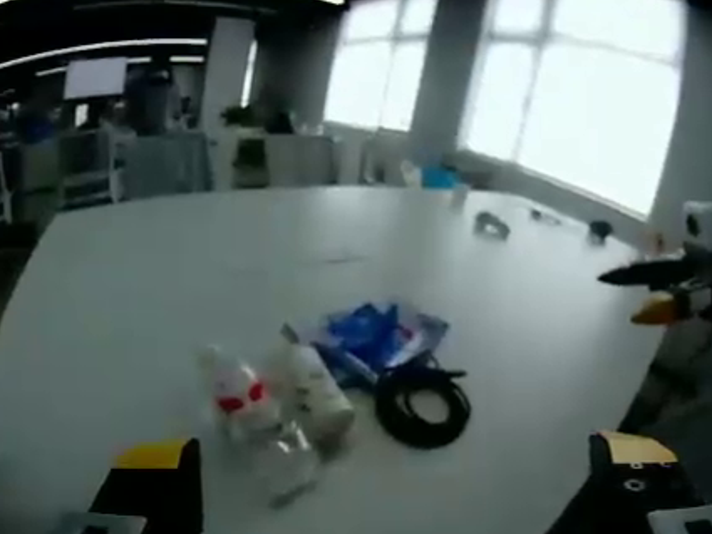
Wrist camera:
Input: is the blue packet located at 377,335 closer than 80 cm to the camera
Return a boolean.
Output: True
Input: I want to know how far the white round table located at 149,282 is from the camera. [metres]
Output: Approximately 0.537 m.
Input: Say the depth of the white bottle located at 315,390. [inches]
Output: Approximately 11.9 in.
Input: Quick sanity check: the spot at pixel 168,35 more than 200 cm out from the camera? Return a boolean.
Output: True
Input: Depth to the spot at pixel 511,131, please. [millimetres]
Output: Approximately 2492 mm.
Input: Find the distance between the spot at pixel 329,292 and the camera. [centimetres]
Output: Approximately 59.2 cm.
